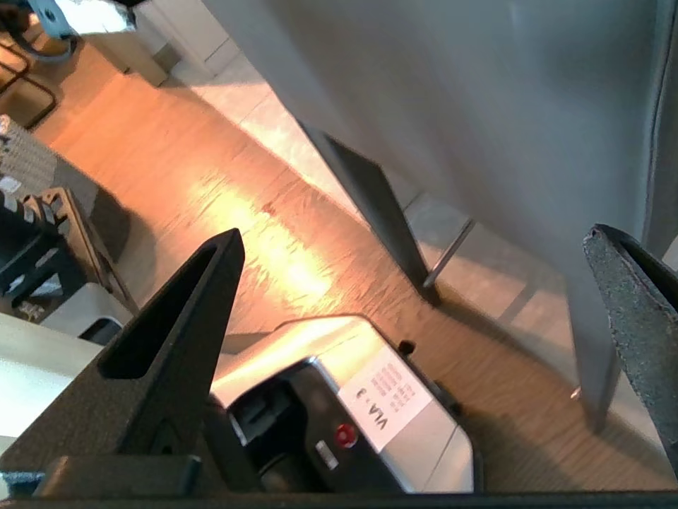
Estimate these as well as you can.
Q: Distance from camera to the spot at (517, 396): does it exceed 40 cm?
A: Yes
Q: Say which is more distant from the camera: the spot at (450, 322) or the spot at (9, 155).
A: The spot at (9, 155)
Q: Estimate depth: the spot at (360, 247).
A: About 101.2 cm
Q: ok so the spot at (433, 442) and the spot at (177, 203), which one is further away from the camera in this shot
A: The spot at (177, 203)
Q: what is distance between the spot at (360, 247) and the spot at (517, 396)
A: About 45.3 cm
